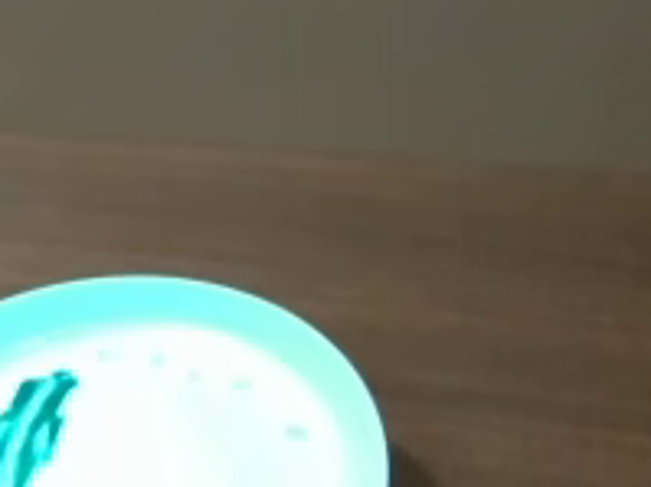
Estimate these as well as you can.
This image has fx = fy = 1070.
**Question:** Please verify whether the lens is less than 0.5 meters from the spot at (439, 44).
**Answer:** nope

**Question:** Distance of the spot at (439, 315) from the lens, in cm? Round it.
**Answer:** 48 centimeters

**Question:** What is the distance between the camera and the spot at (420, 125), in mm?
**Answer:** 619 millimeters

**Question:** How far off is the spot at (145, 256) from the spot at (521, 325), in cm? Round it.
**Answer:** 18 centimeters

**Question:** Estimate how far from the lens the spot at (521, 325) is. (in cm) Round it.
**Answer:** 48 centimeters

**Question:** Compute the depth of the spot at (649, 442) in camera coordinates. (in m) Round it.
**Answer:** 0.41 meters

